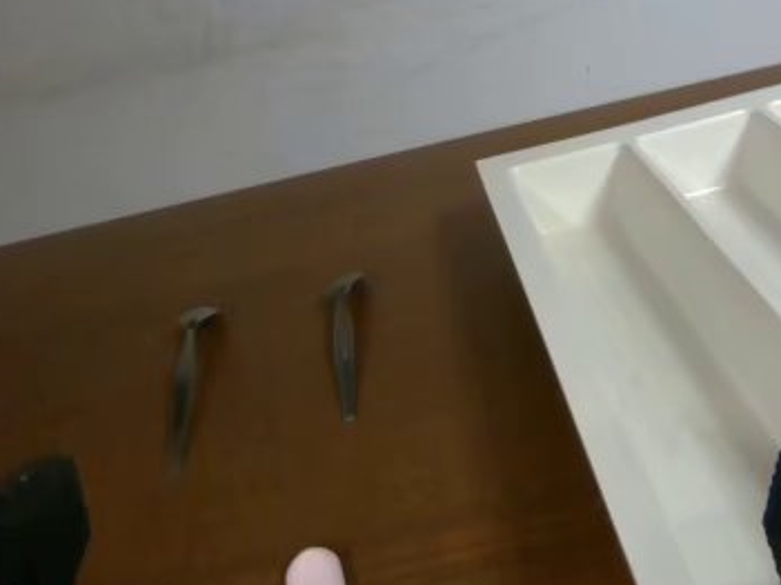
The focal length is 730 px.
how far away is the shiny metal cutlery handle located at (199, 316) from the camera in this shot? Somewhere near 464 mm.
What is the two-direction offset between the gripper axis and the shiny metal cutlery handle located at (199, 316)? You'd move 150 mm to the left and 180 mm down.
